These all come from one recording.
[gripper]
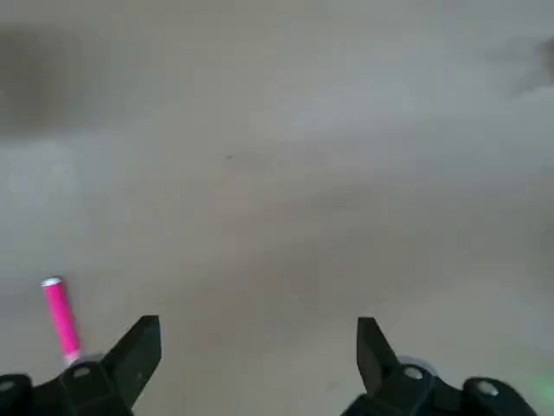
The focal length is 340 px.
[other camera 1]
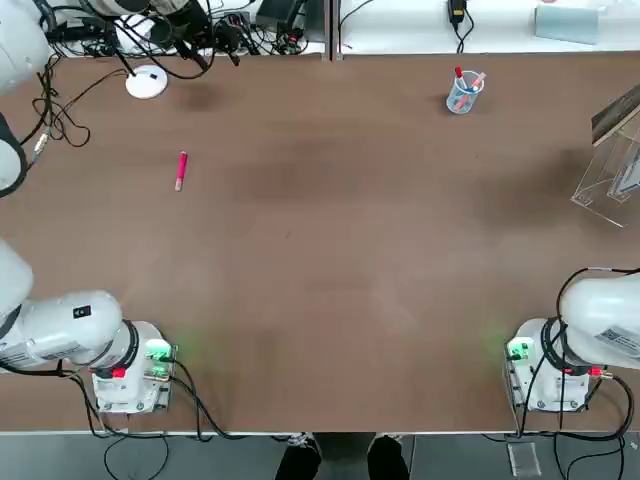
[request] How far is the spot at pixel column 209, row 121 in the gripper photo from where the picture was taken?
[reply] Approximately 43.0 centimeters
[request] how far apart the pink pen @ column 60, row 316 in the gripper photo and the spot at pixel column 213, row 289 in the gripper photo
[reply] Approximately 18.7 centimeters
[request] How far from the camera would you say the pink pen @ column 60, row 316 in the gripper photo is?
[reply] Approximately 40.7 centimeters
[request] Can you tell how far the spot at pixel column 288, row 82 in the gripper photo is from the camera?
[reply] Approximately 45.0 centimeters
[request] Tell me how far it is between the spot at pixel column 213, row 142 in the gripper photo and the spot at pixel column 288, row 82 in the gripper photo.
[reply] Approximately 13.0 centimeters
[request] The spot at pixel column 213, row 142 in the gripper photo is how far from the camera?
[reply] Approximately 43.5 centimeters
